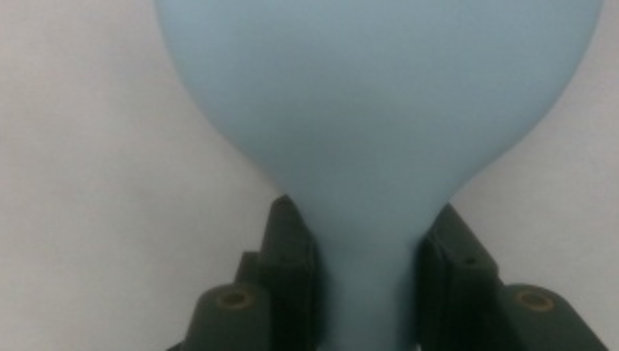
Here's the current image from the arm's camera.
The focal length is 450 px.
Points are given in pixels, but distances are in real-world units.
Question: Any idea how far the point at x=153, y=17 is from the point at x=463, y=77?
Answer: Approx. 75 mm

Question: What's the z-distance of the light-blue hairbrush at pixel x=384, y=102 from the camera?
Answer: Approx. 76 mm

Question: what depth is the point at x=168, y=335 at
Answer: Approx. 123 mm

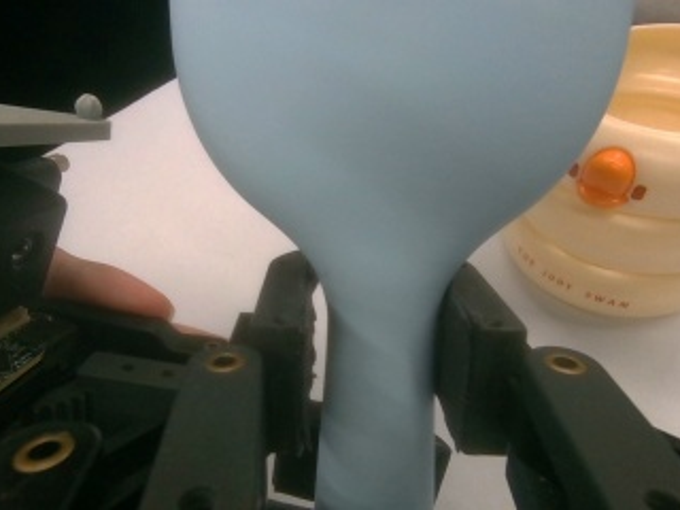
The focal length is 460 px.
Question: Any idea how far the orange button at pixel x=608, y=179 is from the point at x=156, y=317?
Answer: Approx. 157 mm

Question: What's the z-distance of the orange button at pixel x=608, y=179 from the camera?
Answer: Approx. 164 mm

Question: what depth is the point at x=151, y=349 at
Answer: Approx. 125 mm

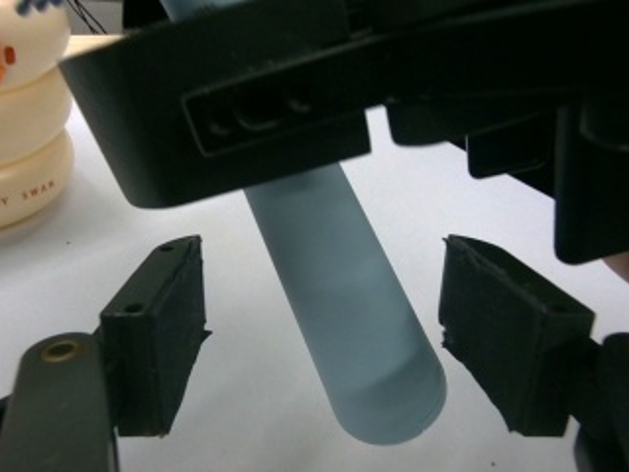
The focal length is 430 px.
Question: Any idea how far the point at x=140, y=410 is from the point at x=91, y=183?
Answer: Approx. 184 mm

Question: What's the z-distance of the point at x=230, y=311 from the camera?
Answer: Approx. 199 mm

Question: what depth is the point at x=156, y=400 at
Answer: Approx. 89 mm

